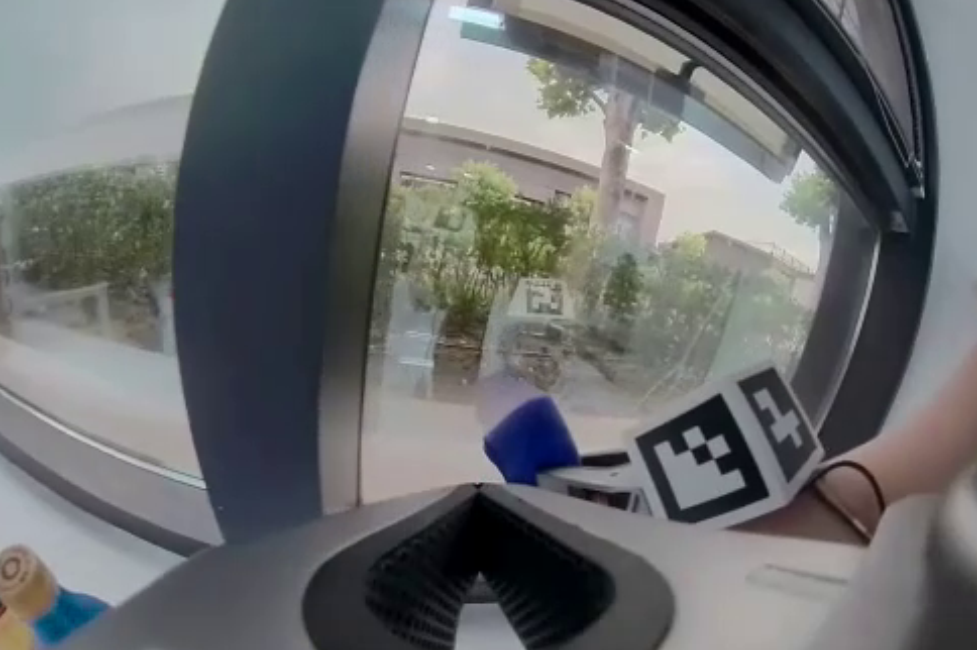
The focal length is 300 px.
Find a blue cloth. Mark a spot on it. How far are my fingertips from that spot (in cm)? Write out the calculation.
Where the fingertips would meet: at (504, 481), depth ~ 11.0 cm
Blue cloth: at (529, 443), depth ~ 25.2 cm
Forward = object depth - fingertip depth = 25.2 - 11.0 = 14.2 cm
Right of the fingertips ~ 3.2 cm
Down from the fingertips ~ 3.4 cm
Distance = sqrt(forward**2 + right**2 + down**2) = sqrt(14.2**2 + 3.2**2 + 3.4**2) = 14.9 cm
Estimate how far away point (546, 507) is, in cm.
8.8
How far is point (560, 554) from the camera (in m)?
0.067
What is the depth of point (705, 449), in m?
0.120
